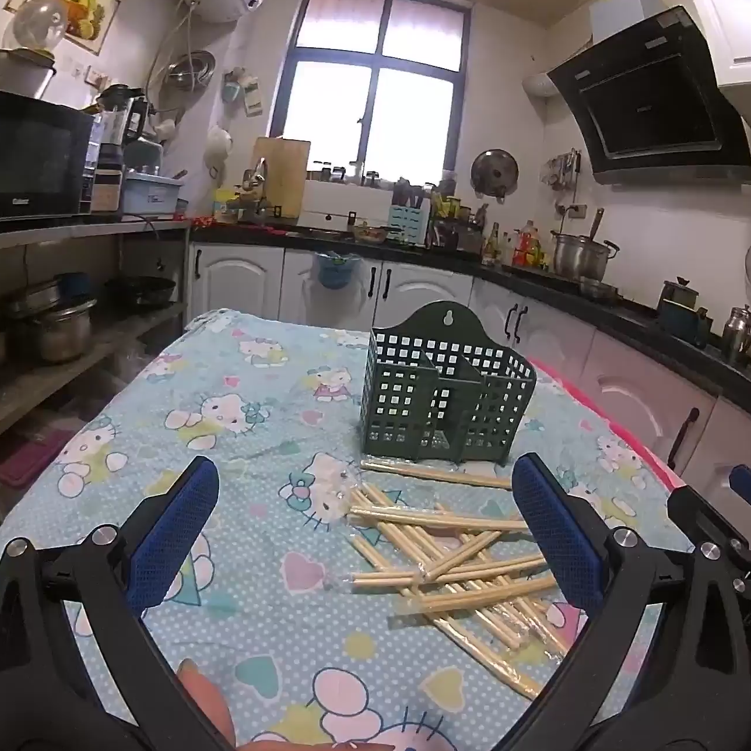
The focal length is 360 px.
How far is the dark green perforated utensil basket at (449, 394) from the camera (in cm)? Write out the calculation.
True span ≈ 17.5 cm
Opposite edges: (441, 459), (458, 304)
Apparent span = sqrt((458 - 441)^2 + (459 - 304)^2) = 156 px
Distance = focal length * true span / apparent span = 360 * 17.5 / 156 = 40.4 cm
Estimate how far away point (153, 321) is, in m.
1.143
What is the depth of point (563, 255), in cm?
115.1
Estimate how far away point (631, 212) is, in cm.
110.7
